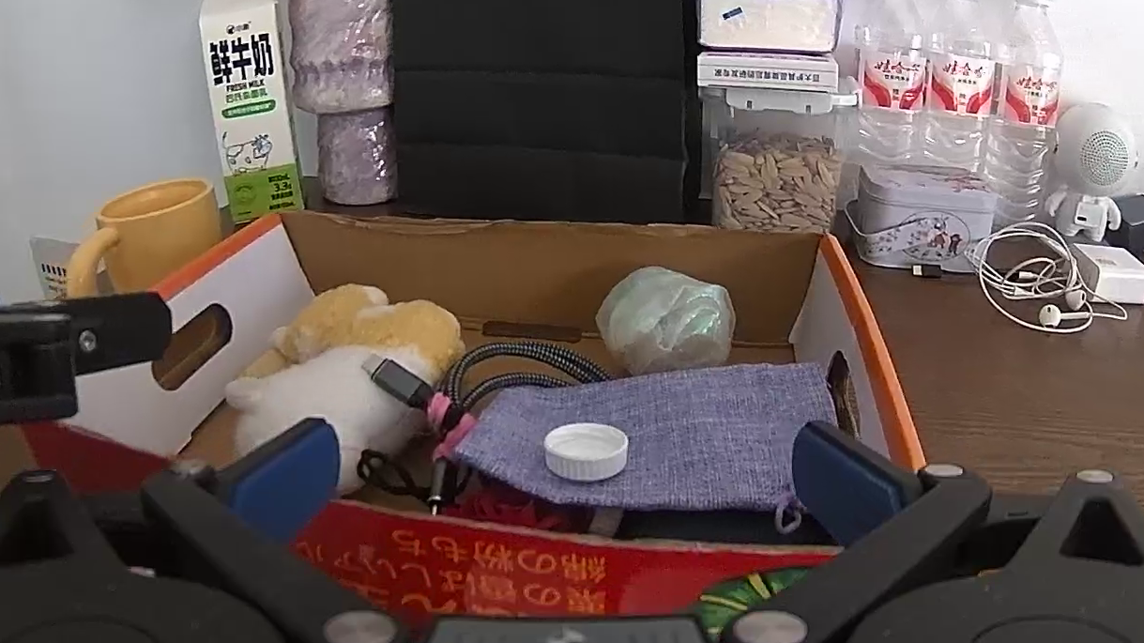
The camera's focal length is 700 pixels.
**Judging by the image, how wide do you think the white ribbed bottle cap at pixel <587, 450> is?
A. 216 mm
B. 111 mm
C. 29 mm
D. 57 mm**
C.

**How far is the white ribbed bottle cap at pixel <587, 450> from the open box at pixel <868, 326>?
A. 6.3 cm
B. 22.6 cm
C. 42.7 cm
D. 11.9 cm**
D.

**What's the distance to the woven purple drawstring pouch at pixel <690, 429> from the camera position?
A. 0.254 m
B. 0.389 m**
A.

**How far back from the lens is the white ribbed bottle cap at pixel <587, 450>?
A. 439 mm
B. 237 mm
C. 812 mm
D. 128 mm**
B.

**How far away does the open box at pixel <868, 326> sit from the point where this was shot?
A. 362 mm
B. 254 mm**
B.

